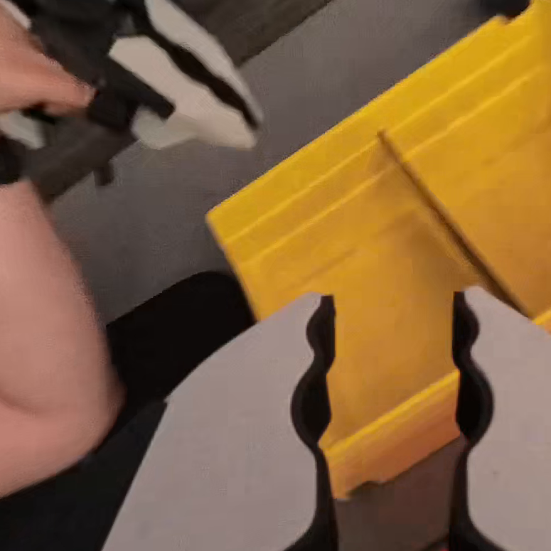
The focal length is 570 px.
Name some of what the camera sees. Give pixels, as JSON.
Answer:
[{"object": "black divider", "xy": [447, 219]}]

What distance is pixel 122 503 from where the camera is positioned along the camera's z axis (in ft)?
0.263

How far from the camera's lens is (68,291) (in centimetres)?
44.1

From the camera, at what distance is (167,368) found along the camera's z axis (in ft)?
1.618

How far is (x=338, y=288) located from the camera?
1.524ft

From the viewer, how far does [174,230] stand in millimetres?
616

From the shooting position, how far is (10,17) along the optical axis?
0.361 meters
